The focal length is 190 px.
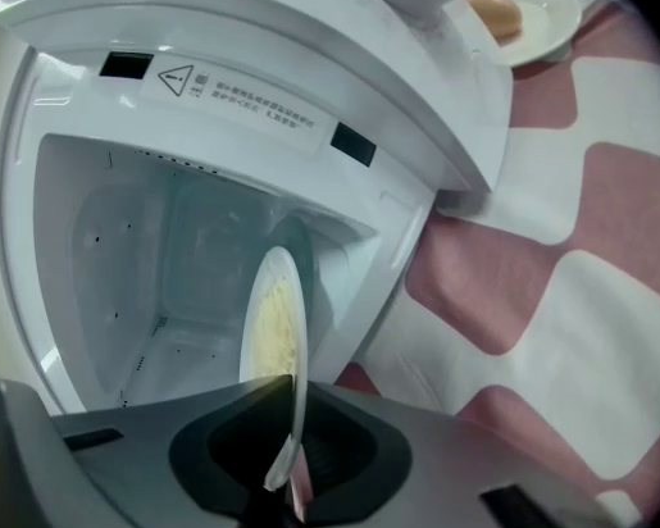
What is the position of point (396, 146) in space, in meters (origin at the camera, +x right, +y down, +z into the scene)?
(0.031, -0.053, 0.081)

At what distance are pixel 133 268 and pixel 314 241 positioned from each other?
0.238 m

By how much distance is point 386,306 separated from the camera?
14.4 centimetres

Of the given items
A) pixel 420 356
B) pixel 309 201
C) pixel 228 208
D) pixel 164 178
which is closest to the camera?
pixel 309 201

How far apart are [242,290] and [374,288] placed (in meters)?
0.296

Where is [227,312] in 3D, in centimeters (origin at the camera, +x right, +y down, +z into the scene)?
(-20.2, 9.5, 34.0)

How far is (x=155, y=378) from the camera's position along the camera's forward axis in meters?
0.180

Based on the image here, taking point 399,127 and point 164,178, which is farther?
point 164,178

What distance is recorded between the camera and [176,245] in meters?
0.255

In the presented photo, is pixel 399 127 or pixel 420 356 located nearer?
pixel 399 127

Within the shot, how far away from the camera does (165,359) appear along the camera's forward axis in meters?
0.220

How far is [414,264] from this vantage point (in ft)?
0.434

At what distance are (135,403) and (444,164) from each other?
0.360 meters

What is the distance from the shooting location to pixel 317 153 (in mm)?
74

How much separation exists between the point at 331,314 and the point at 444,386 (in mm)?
81

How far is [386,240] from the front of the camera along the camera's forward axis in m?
0.106

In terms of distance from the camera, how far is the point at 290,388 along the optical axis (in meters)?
0.092
